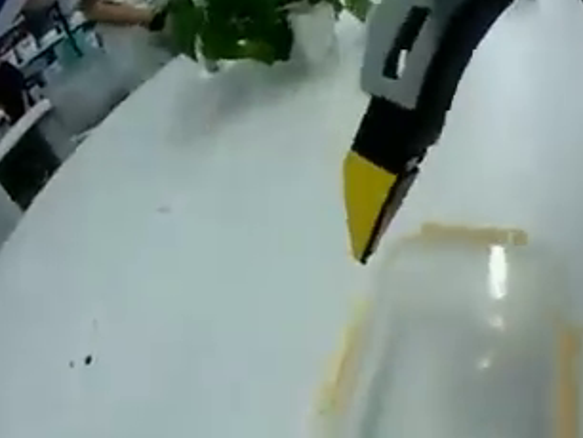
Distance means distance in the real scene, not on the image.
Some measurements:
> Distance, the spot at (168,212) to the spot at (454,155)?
13.5 in.
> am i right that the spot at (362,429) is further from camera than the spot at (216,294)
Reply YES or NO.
NO.
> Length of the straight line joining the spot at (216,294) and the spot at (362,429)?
7.3 in.
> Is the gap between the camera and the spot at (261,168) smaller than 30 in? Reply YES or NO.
YES.
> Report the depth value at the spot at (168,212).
19.6 in.
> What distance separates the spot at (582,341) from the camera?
8.0 in.
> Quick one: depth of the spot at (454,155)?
15.1 in.
